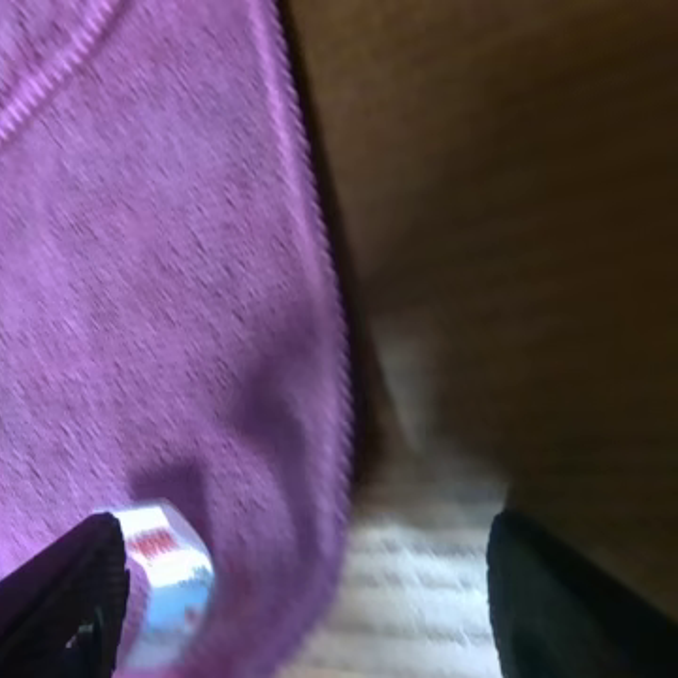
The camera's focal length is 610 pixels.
How far do I need to slide sideways to line up with the cloth at (x=27, y=332), in centimeters?
Answer:
left: 6.3 cm
distance from camera to the cloth at (x=27, y=332), in centimeters?
Answer:
roughly 13.9 cm
In the robot's wrist image, does the tool tip move up or down to aim at the cloth at (x=27, y=332)?
Answer:
up
